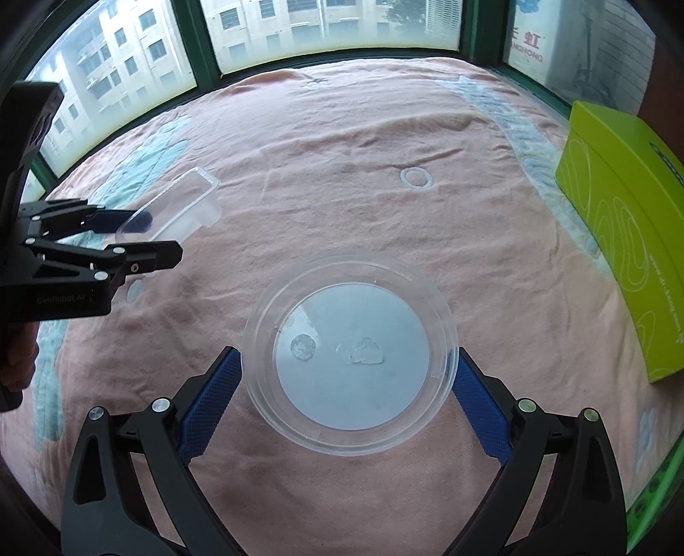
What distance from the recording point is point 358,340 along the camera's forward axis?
0.123 m

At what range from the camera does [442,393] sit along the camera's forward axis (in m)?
0.103

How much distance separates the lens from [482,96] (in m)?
0.281

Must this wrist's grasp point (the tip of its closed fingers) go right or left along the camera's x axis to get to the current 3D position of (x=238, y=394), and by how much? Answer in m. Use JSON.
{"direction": "left", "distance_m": 0.054}

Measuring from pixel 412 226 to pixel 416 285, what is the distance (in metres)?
0.043

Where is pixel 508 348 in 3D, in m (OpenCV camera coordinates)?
(0.084, 0.037, 0.113)

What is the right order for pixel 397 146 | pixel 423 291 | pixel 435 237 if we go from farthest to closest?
1. pixel 397 146
2. pixel 435 237
3. pixel 423 291

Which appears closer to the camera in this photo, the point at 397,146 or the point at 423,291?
the point at 423,291

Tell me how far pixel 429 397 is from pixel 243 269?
12.5cm

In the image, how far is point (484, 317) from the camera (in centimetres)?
12.3

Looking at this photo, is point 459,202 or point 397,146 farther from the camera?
point 397,146

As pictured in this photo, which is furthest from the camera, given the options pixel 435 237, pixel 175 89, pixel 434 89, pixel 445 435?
pixel 175 89

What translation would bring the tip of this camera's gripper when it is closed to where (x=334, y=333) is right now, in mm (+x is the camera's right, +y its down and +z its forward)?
(-6, -9, -3)

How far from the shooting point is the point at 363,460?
0.310 ft

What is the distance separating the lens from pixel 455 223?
157 millimetres

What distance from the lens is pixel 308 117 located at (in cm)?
25.3

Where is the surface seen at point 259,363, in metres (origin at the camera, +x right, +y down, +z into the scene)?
(-0.042, 0.043, 0.120)

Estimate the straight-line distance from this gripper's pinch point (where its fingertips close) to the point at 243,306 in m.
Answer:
0.062

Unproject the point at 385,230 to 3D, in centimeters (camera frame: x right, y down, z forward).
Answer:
(2.5, -2.8, 15.9)

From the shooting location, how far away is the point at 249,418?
108 millimetres

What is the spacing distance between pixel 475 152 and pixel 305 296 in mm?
195

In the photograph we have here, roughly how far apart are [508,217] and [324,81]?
1.108 ft

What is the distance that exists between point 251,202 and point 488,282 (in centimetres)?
17.0

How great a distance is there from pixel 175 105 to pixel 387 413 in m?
0.638

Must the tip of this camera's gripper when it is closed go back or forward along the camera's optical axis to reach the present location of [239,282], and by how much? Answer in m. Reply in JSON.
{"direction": "forward", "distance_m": 0.019}

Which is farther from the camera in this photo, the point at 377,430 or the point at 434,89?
the point at 434,89

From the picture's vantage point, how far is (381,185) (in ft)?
0.593
